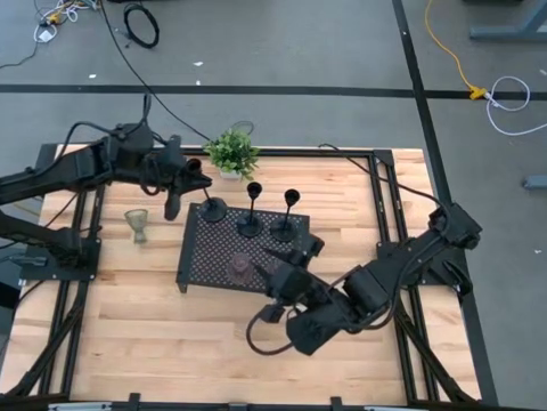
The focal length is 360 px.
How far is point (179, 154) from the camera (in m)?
0.684
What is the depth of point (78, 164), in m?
0.660
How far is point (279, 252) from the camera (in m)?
0.689
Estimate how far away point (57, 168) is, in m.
0.663
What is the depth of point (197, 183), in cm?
75.2
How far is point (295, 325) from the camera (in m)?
0.555
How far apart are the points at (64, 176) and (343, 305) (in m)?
0.527
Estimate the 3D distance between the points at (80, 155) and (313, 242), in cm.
45.3
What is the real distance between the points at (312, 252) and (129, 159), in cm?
37.0
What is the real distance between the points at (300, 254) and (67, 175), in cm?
44.3
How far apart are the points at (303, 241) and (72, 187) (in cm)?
43.4
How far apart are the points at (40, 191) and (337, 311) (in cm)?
56.0
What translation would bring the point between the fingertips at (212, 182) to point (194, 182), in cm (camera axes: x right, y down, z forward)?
-3.6, 0.2, -3.3
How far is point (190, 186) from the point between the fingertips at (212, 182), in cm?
4.9
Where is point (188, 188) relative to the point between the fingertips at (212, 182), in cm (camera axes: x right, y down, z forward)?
-5.0, 1.5, -1.5
